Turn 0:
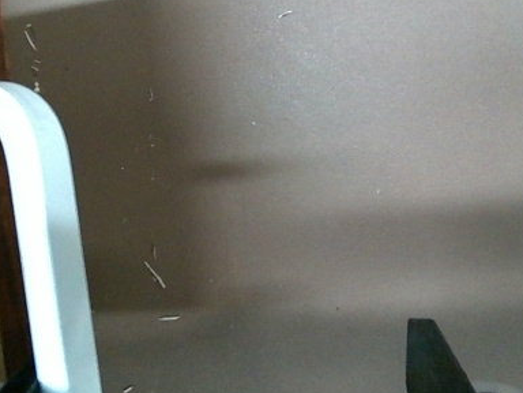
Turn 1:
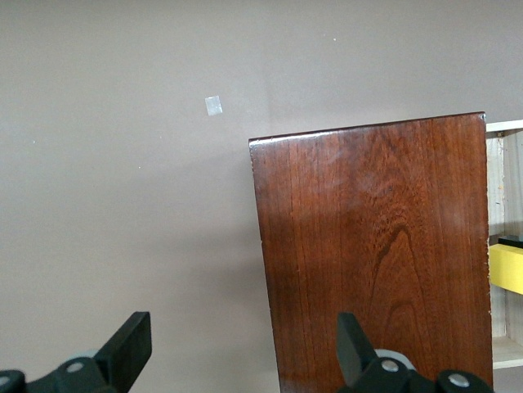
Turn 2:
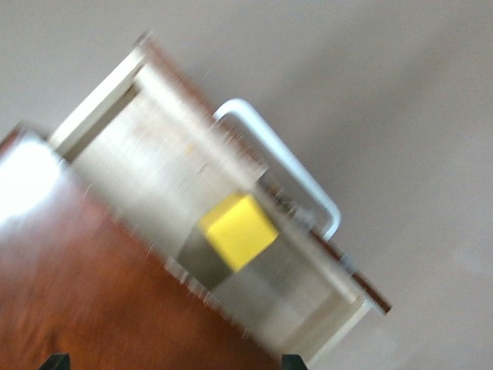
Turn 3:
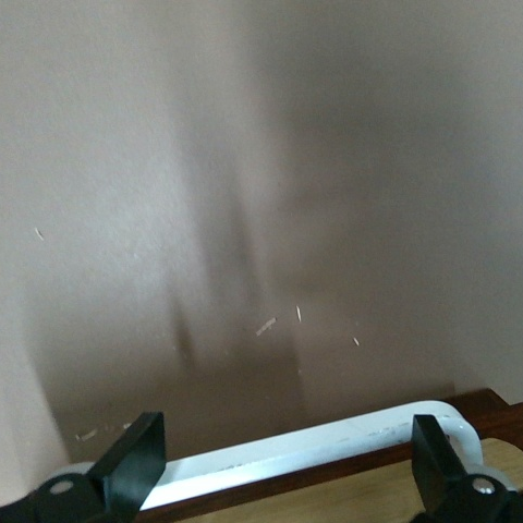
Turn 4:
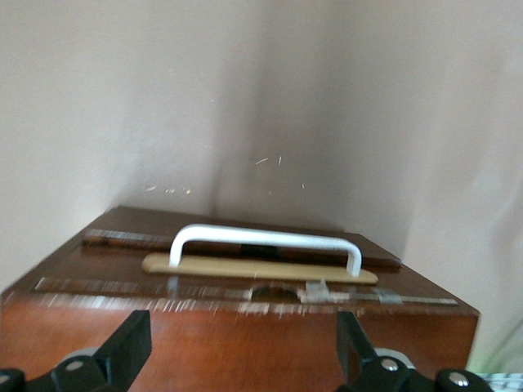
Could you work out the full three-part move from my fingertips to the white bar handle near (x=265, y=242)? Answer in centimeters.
Right 1.2 cm, then up 1.9 cm, then forward 9.9 cm

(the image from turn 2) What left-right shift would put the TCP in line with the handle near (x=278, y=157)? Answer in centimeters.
Right 8.6 cm

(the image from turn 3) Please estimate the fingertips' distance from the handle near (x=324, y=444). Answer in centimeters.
Approx. 1.6 cm

